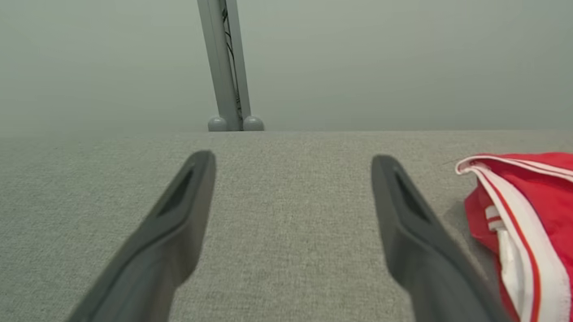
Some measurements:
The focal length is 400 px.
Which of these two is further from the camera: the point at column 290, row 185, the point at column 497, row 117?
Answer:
The point at column 497, row 117
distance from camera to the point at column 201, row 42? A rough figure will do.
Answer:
70 cm
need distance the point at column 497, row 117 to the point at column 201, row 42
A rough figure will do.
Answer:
54 cm
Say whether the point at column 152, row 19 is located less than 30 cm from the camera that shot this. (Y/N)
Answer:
N
